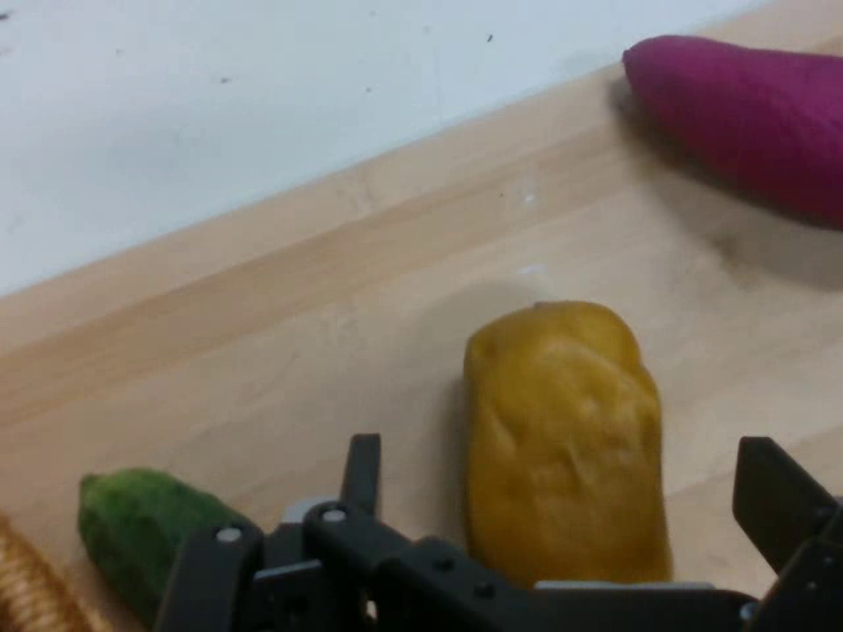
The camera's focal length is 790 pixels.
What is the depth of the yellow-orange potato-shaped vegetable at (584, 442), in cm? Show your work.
True span ≈ 4.9 cm
Edge pixels: (469, 447), (660, 439)
Apparent span = √((660 - 469)² + (447 - 439)²) = 191 px
Distance from the camera = focal length · true span / apparent span = 790 · 4.9 / 191 = 20.3 cm
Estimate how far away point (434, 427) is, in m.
0.253
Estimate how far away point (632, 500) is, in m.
0.199
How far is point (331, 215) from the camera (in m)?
0.276
